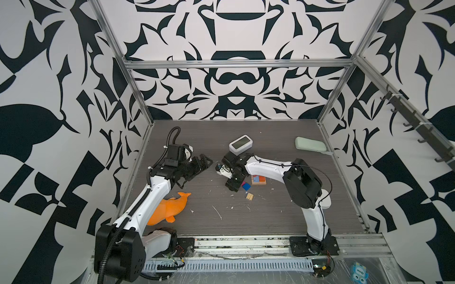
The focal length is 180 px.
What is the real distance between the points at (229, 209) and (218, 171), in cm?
18.8
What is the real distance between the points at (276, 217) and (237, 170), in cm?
33.2
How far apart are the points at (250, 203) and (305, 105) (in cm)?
74.0
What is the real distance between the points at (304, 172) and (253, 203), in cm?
41.0
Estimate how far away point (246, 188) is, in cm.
92.4
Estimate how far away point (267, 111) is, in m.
1.23
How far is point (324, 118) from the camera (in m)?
1.23
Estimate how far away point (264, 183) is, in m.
0.93
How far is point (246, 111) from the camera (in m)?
1.23
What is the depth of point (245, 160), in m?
0.70
